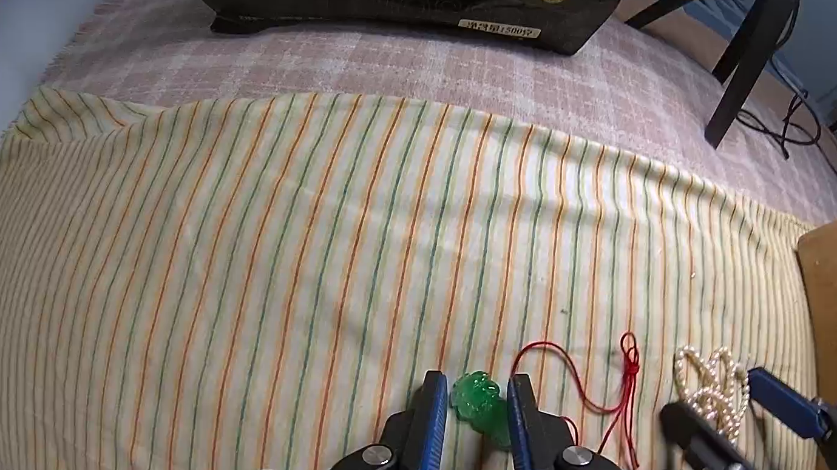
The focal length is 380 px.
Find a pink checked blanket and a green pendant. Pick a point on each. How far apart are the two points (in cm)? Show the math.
Pink checked blanket: at (352, 65), depth ~ 15.3 cm
Green pendant: at (481, 406), depth ~ 12.3 cm
Gap in the image plane ~ 16.2 cm
Depth gap = 15.3 - 12.3 = 3.0 cm
Distance = sqrt(gap in the image plane**2 + depth gap**2) = sqrt(16.2**2 + 3.0**2) = 16.5 cm
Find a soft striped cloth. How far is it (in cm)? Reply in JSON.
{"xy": [261, 271], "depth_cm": 11.7}
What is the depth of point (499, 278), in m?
0.139
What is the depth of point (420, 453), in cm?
7.9
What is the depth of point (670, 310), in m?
0.155
